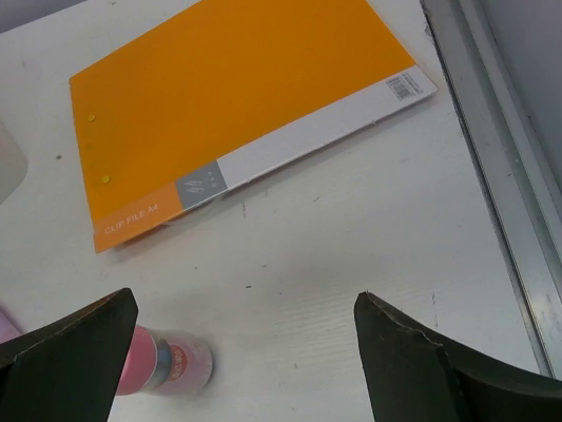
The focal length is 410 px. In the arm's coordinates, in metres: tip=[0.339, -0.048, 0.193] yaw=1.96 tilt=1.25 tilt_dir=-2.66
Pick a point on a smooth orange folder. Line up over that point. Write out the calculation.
Smooth orange folder: at (241, 92)
Where the gripper would land: (320, 355)
Offset right in the image ~ -0.058 m
Offset up in the image ~ 0.237 m
Image right, in the arm's axes = (cos(yaw), sin(yaw)) = (cos(1.96), sin(1.96)) = (-0.379, 0.925)
Image up, in the arm's axes = (-sin(yaw), cos(yaw)) = (-0.925, -0.379)
Move = offset right * image right + offset up * image up = -0.058 * (-0.379, 0.925) + 0.237 * (-0.925, -0.379) = (-0.197, -0.143) m
Goal = tip + move = (0.339, -0.048) + (-0.197, -0.143) = (0.142, -0.191) m
Length of the move = sqrt((-0.197)**2 + (-0.143)**2) = 0.243 m
Lined up to begin with (within 0.02 m)? 0.243 >= 0.02, so no
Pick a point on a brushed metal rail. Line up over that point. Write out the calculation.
Brushed metal rail: at (515, 187)
Where the gripper would land: (320, 355)
Offset right in the image ~ 0.153 m
Offset up in the image ~ 0.120 m
Image right, in the arm's axes = (cos(yaw), sin(yaw)) = (cos(1.96), sin(1.96)) = (-0.379, 0.925)
Image up, in the arm's axes = (-sin(yaw), cos(yaw)) = (-0.925, -0.379)
Move = offset right * image right + offset up * image up = 0.153 * (-0.379, 0.925) + 0.120 * (-0.925, -0.379) = (-0.169, 0.096) m
Goal = tip + move = (0.339, -0.048) + (-0.169, 0.096) = (0.170, 0.048) m
Length of the move = sqrt((-0.169)**2 + 0.096**2) = 0.194 m
Lined up to begin with (within 0.02 m)? 0.194 >= 0.02, so no
